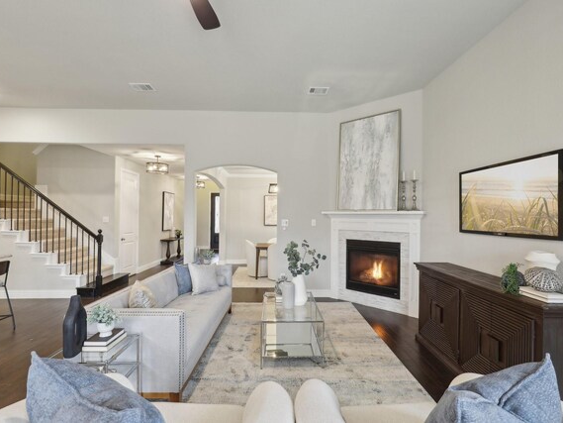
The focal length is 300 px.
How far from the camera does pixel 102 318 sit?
2.09 meters

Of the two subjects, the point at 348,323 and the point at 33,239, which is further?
the point at 33,239

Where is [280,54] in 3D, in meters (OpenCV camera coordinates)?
(-0.01, -1.81, 3.44)

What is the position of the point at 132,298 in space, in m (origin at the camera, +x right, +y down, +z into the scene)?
(-1.35, 0.79, 2.72)

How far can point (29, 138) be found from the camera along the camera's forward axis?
514 centimetres

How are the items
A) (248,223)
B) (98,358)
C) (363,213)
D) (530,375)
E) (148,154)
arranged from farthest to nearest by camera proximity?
1. (248,223)
2. (148,154)
3. (363,213)
4. (98,358)
5. (530,375)

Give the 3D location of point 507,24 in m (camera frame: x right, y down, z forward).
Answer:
(2.12, -1.75, 2.76)

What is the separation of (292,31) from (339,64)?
2.93 feet

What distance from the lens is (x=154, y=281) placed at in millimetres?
3307

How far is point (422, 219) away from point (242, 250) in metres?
5.75

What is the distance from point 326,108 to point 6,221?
18.9 ft

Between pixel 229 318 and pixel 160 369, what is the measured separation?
189cm

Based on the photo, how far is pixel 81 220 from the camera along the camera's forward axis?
263 inches

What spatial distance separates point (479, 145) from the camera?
10.4 ft

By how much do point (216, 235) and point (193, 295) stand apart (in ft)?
25.5

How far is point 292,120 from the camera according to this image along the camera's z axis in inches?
210

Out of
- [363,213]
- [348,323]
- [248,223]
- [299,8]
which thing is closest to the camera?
[299,8]

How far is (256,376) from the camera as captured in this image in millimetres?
2636

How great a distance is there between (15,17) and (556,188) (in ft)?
16.1

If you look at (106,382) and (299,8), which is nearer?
(106,382)

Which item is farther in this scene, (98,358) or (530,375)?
(98,358)

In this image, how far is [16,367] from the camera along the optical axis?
2857 millimetres

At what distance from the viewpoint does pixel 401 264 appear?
4.45 m
